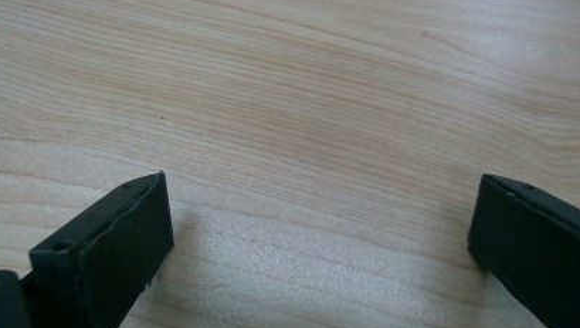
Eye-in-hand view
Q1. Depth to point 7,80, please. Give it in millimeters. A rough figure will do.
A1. 123 mm

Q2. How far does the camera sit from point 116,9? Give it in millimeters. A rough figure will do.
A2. 142 mm

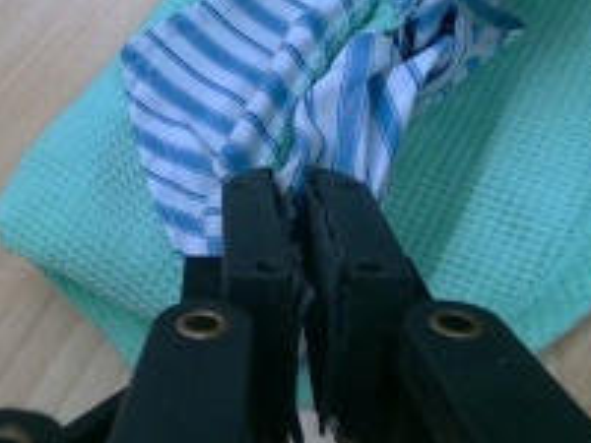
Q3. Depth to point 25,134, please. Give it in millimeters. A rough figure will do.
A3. 189 mm

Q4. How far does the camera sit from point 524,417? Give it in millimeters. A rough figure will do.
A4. 59 mm

